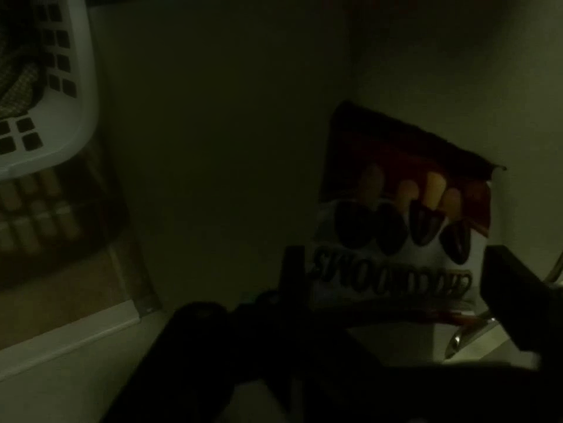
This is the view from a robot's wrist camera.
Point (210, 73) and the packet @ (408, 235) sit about 18.2 cm from each other.
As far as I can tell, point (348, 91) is 16.8 cm from the camera.
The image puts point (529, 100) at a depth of 22.2 cm.
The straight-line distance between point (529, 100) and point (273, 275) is 18.6 cm.
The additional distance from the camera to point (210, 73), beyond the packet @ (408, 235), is 11.7 cm.
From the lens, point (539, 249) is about 28.8 cm away.
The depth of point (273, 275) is 29.2 cm.
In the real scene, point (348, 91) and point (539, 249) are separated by 20.9 cm, point to point.
